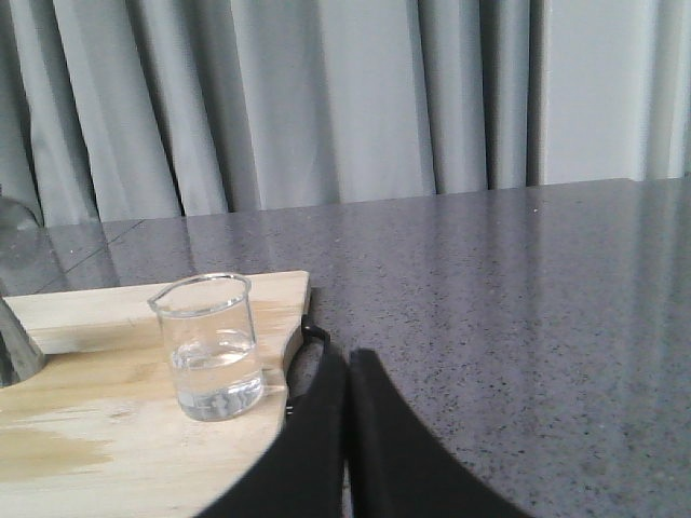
[INFO] more remote of the point at x=214, y=67 and the point at x=227, y=281: The point at x=214, y=67
[INFO] camera-to-point at x=482, y=311 distance: 38.1 centimeters
[INFO] the point at x=75, y=340 distance from viewpoint: 36.3 centimeters
